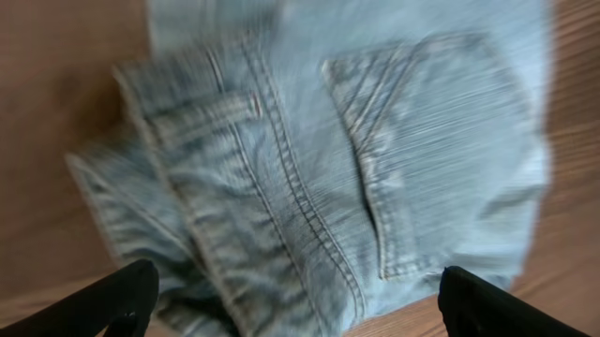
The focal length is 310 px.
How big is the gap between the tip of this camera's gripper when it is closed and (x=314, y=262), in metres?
0.074

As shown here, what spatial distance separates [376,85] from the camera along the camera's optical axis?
0.174 metres

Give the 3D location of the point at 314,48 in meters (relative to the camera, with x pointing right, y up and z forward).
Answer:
(0.007, 0.066, 0.166)

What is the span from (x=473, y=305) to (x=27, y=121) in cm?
22.6

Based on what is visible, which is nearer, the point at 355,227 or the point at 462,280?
the point at 462,280

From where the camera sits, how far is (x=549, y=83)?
25.5 centimetres

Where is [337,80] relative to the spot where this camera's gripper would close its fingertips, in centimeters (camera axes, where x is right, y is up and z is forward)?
(2.2, 8.3, 7.5)

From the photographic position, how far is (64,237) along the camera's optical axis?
190 millimetres

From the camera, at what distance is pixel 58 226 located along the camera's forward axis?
0.615ft

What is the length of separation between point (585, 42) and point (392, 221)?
24.3 centimetres

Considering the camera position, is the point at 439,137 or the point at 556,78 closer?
the point at 439,137

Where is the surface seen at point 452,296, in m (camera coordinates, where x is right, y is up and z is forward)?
(0.044, -0.037, 0.088)

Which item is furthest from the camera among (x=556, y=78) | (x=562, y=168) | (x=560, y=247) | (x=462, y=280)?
(x=560, y=247)

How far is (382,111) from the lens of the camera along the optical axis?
175mm

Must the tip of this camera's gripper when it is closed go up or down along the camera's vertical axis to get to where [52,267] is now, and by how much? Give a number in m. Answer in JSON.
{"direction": "down", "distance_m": 0.029}

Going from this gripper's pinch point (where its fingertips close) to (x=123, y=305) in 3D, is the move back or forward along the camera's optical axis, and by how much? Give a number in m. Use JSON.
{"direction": "back", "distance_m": 0.017}

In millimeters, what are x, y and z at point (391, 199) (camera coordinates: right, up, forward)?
(52, -18, 176)

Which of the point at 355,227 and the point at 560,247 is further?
the point at 560,247

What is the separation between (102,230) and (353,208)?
0.527 ft

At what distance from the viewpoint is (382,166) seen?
0.175 metres

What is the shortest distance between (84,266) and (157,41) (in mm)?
152

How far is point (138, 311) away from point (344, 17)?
170mm

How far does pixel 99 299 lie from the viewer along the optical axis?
6.9 centimetres

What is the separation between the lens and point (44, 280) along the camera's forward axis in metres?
0.194

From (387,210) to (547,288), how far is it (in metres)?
0.296

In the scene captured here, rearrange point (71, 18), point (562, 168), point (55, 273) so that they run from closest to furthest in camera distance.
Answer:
point (71, 18) → point (55, 273) → point (562, 168)

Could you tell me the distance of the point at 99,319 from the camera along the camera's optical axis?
6.9cm
